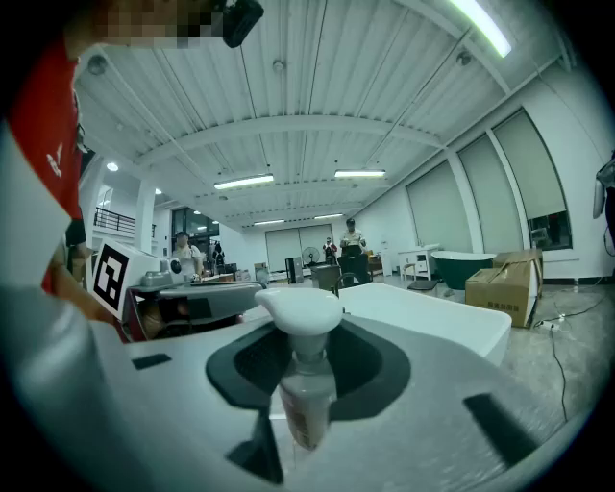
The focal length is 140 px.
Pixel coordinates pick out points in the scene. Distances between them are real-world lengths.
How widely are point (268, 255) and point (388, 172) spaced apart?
5.71 m

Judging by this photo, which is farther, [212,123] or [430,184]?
[430,184]

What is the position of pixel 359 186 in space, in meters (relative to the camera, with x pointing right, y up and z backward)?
(1.394, 1.544, -3.720)

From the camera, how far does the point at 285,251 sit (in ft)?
21.75

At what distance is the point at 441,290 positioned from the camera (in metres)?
2.03

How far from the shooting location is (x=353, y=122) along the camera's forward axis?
1706mm

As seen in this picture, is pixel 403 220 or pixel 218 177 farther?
pixel 403 220

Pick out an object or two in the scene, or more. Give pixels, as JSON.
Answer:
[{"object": "bottle", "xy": [306, 384]}]

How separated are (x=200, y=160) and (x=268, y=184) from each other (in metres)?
1.67

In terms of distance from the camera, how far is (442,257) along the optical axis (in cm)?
221.7

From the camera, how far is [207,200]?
3.37m

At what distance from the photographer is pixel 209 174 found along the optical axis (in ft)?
8.16

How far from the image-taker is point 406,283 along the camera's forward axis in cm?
294.0

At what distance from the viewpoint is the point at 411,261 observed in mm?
3077

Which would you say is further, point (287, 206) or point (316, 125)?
point (287, 206)

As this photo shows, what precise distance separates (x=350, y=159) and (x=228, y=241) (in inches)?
249.36

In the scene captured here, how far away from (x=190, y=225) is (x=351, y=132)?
8.22 metres

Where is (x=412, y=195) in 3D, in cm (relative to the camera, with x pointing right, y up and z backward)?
(278.1, 127.6, -331.2)
